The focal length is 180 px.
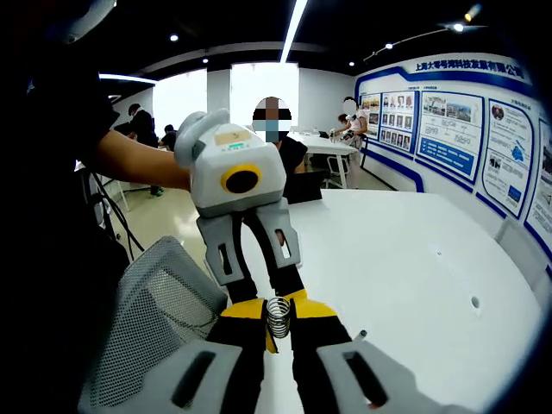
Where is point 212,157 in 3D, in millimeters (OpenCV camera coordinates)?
(-42, -35, 105)

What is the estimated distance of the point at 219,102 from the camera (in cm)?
380.3

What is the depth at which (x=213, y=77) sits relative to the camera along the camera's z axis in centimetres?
344.5

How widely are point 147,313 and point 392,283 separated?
465 millimetres

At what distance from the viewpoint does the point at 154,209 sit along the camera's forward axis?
7.376ft

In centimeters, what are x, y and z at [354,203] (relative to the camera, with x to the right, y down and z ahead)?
(30.2, -4.1, 68.1)

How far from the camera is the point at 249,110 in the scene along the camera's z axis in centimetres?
396.7

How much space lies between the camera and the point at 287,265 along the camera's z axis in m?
0.145

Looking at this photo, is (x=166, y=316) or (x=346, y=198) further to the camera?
(x=346, y=198)

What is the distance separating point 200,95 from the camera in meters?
3.635

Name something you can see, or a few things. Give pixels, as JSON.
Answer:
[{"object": "spring", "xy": [278, 317]}]

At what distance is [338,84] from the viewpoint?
11.890 ft

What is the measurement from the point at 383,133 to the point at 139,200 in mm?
4783

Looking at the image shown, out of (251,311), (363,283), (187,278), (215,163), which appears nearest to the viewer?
(251,311)

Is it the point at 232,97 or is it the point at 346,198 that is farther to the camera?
the point at 232,97

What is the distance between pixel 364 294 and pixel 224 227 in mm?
313

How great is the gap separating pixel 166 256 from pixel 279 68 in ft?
15.917

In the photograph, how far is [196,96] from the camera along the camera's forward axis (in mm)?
3628
